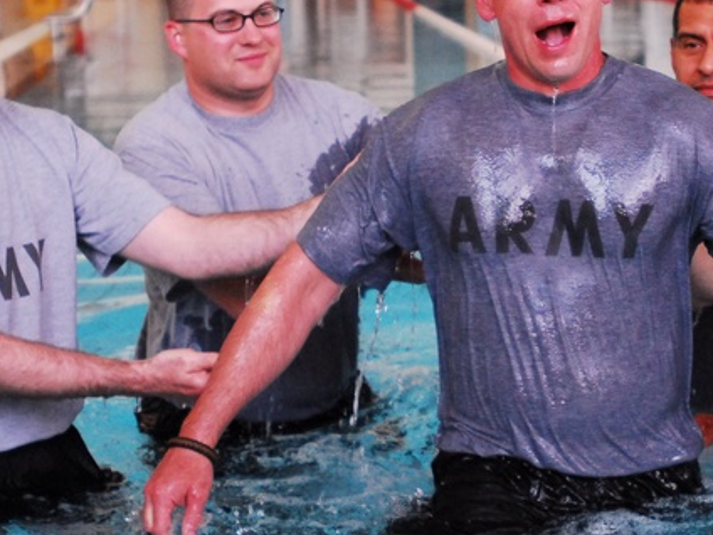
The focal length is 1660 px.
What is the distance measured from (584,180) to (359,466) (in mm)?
1424

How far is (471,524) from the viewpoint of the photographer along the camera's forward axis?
10.1 feet

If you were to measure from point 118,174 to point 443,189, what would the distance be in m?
0.86

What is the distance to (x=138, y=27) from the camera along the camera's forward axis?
17.3 meters

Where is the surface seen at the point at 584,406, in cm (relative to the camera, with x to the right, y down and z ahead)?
(42, 26, 305)

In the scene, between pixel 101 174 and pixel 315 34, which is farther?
pixel 315 34

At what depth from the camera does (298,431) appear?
4254 mm

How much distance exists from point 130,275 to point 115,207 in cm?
364

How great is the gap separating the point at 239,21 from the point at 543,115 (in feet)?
3.89

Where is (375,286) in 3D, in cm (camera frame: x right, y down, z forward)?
(4, 4, 333)

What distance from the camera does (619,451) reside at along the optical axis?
3067 mm

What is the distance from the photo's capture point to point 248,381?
3.11 metres

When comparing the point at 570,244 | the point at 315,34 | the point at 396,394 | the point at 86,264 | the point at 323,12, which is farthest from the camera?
the point at 323,12

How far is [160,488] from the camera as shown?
2.97 m

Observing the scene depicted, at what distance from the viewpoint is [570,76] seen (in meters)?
2.95

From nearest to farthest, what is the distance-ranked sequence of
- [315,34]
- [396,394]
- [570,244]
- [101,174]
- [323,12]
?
[570,244] < [101,174] < [396,394] < [315,34] < [323,12]

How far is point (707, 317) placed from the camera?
3912 mm

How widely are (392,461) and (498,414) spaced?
1157 mm

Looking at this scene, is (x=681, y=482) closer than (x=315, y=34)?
Yes

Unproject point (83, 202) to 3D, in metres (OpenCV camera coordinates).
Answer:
(-0.56, -0.13, 3.51)

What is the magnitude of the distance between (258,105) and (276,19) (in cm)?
22

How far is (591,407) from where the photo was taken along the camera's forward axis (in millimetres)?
3051

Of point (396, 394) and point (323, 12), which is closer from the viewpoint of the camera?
point (396, 394)
